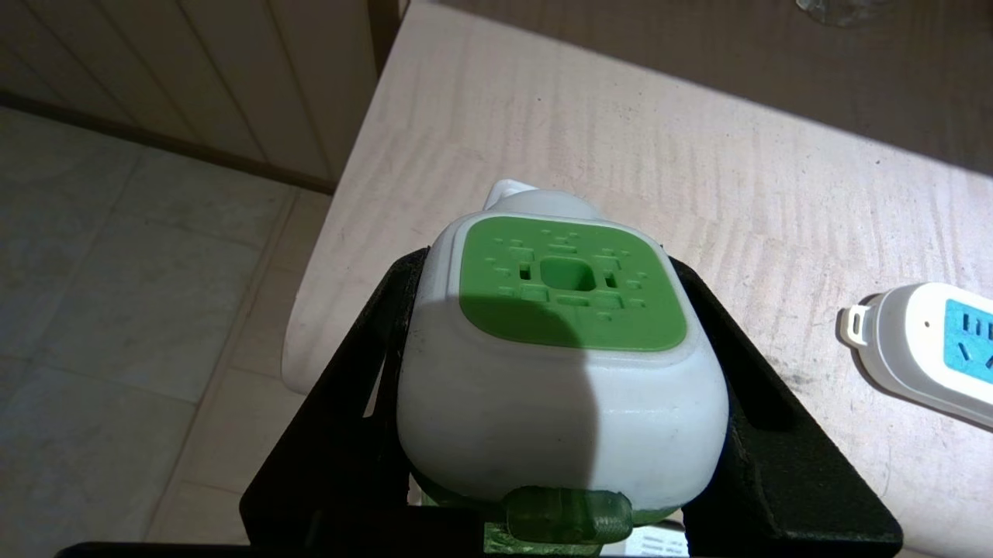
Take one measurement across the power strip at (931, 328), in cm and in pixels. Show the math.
Real span ≈ 5.7 cm
Edge pixels: (905, 399), (948, 284)
Span in pixels = √((948 − 905)² + (399 − 284)²) = 123 px
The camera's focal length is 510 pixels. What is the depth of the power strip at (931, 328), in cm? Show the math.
Distance = focal length × real span ÷ span in pixels = 510 × 5.7 ÷ 123 = 23.6 cm
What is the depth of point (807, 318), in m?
0.252
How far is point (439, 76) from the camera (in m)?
0.263
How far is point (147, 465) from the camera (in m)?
0.895
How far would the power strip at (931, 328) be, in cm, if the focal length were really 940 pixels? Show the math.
Distance = focal length × real span ÷ span in pixels = 940 × 5.7 ÷ 123 = 43.6 cm
